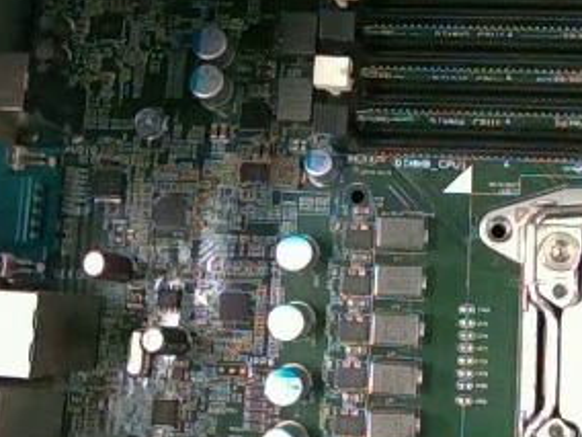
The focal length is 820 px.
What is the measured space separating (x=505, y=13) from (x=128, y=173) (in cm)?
9.4

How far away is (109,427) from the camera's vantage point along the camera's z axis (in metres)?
0.19

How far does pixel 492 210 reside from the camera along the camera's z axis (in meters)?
0.18

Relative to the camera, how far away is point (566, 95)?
0.17 meters

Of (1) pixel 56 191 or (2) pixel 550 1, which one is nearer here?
(2) pixel 550 1

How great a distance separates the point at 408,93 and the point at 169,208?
0.06 m

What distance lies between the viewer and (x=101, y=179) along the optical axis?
19.8 cm

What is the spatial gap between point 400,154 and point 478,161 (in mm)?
18

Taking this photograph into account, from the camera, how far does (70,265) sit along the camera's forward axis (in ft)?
0.65

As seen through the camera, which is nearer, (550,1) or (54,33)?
(550,1)

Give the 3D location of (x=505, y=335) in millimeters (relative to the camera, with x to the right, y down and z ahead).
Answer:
(46, 25, 173)

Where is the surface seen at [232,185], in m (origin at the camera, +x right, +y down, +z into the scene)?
(-0.013, -0.008, 0.191)

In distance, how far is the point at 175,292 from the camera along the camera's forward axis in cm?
19.0

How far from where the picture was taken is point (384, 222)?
0.18 metres

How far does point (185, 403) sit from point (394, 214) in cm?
6.3

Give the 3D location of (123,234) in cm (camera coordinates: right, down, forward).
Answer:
(-3.8, 0.4, 19.5)

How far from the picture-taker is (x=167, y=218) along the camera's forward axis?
0.19 meters

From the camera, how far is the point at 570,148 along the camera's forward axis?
0.569ft

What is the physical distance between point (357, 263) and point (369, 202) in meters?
0.01

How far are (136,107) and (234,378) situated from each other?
0.221 ft

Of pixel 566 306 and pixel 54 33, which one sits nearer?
pixel 566 306
